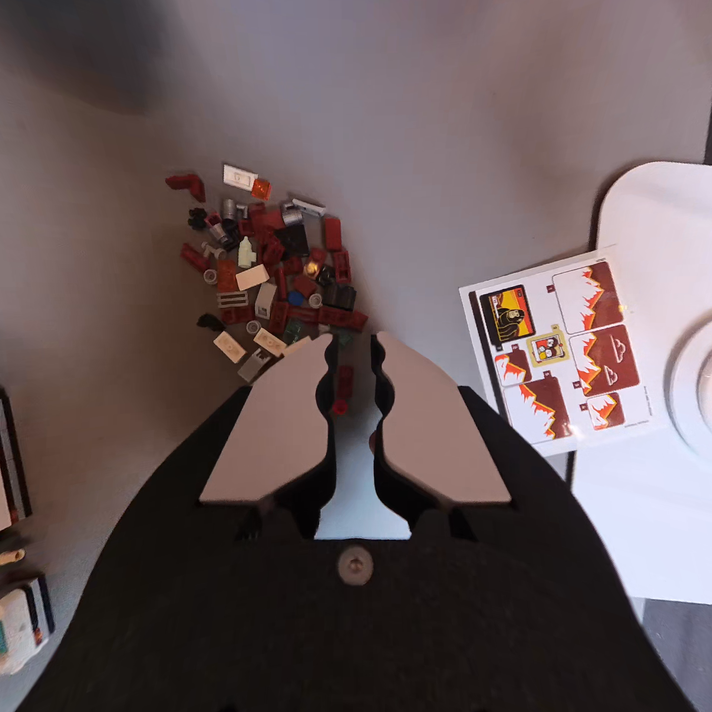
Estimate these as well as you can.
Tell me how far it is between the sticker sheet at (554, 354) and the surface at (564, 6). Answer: A straight line from the sticker sheet at (554, 354) to the surface at (564, 6) would be 18.3 centimetres long.
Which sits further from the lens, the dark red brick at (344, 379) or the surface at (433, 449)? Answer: Measured from the camera, the farther of the surface at (433, 449) and the dark red brick at (344, 379) is the dark red brick at (344, 379).
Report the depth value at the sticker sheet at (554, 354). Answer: The depth of the sticker sheet at (554, 354) is 15.8 centimetres.
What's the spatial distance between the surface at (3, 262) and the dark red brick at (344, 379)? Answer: Measured in 3D, the distance from the surface at (3, 262) to the dark red brick at (344, 379) is 19.1 centimetres.
